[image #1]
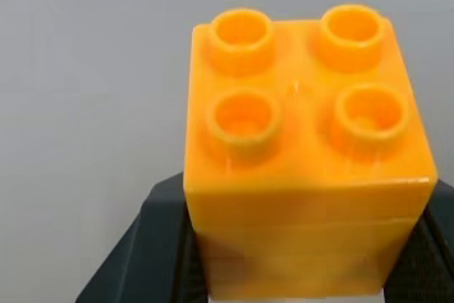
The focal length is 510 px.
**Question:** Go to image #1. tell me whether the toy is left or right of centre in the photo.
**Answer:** right

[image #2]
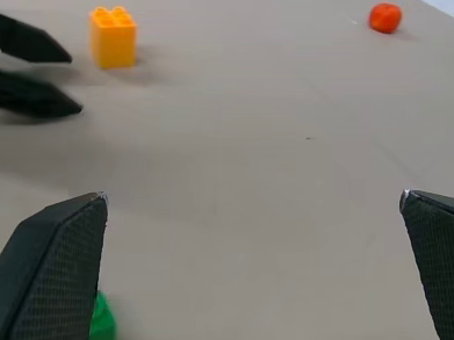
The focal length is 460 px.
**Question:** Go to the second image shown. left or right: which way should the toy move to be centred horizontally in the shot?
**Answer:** right

